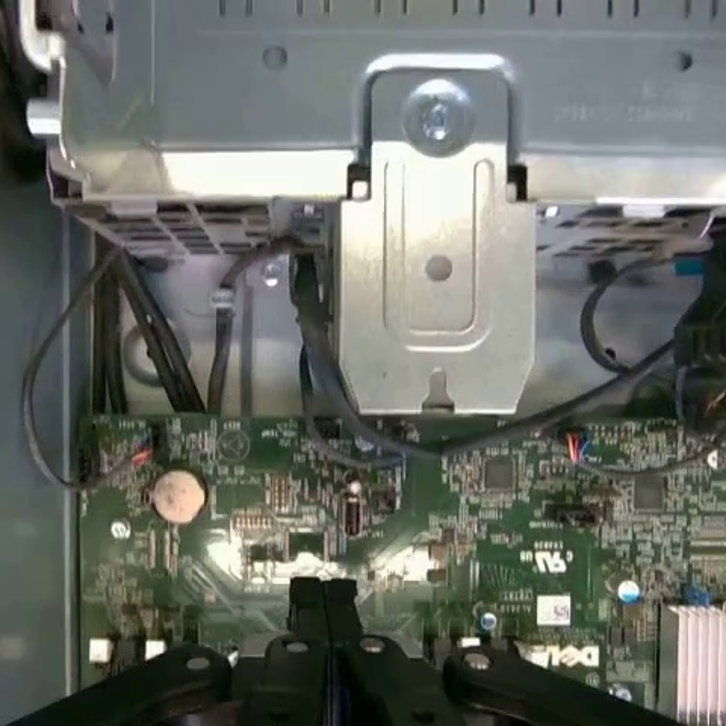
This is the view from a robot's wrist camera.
[request] What does the round coin battery measure across?
[reply] 0.020m.
[request] Order the round coin battery and the metal drive cage by distance to the camera: which is closest?
[reply] The metal drive cage.
[request] What is the true 3D distance from the round coin battery near (176,492) to the metal drive cage near (433,286)?
[reply] 0.129m.
